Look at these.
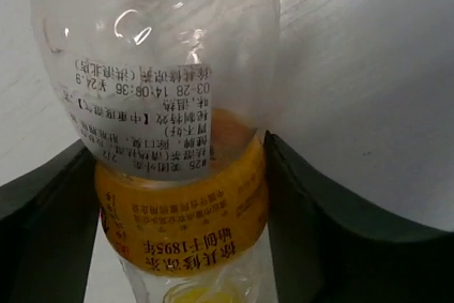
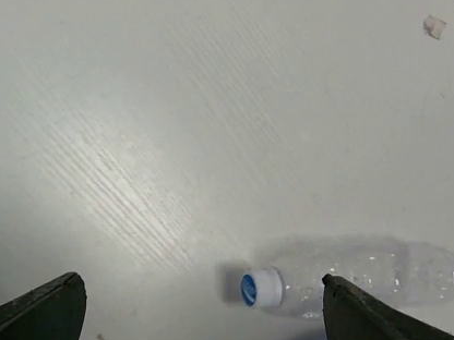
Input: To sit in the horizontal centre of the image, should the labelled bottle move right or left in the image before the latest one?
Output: Right
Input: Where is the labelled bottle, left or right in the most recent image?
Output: Right
